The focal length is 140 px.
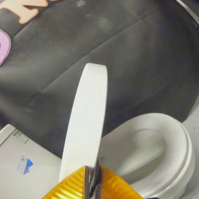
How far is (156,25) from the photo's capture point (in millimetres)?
568

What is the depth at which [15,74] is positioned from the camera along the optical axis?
0.667 metres

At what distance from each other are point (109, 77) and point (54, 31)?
39.9cm

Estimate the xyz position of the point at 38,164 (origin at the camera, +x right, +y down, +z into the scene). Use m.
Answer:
(-0.226, 0.269, 0.409)

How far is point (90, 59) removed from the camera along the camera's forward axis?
65.0 cm

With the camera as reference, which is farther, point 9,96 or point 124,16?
point 9,96

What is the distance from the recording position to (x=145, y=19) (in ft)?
1.824

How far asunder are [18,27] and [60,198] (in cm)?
85.6

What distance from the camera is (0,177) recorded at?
251 mm

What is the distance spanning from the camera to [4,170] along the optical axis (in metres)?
0.283

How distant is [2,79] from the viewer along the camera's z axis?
0.673 metres

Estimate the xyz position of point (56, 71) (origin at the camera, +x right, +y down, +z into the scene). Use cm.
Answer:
(-22.2, -17.0, 66.9)

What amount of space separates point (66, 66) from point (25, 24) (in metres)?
0.394

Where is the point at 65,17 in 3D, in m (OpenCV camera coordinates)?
(-0.160, -0.491, 0.562)

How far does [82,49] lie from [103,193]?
0.668m

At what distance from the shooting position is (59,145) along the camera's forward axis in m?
0.846

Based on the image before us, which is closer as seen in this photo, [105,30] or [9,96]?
[105,30]

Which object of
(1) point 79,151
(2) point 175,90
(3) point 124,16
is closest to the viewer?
(1) point 79,151

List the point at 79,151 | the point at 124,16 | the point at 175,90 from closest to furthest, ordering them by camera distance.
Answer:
the point at 79,151 → the point at 124,16 → the point at 175,90

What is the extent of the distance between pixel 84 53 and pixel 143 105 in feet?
1.471

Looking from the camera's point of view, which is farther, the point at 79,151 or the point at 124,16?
the point at 124,16

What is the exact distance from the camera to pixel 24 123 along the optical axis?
2.553 feet

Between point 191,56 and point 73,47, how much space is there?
2.215 ft
